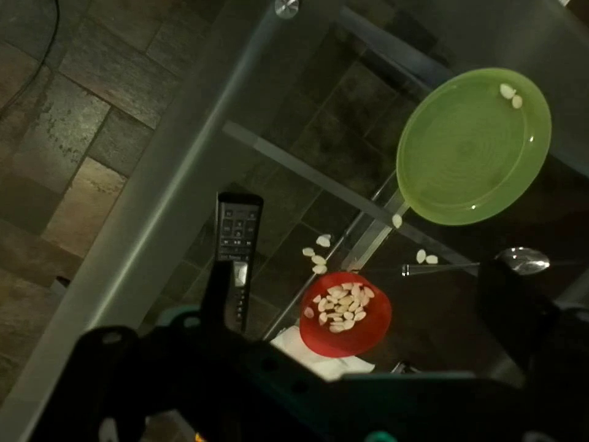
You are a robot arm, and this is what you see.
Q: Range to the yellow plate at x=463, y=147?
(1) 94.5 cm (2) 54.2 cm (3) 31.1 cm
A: (2)
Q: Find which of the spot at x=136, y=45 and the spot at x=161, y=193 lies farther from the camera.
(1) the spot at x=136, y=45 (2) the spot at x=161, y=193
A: (1)
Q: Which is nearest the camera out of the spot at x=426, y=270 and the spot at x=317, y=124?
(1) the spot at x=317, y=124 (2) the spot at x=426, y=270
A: (1)
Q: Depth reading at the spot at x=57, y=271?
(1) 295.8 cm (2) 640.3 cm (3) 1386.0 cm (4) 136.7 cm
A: (4)
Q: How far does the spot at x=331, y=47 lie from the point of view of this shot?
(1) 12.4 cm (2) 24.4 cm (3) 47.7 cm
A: (3)
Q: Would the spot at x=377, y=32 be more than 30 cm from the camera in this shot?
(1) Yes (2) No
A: (1)
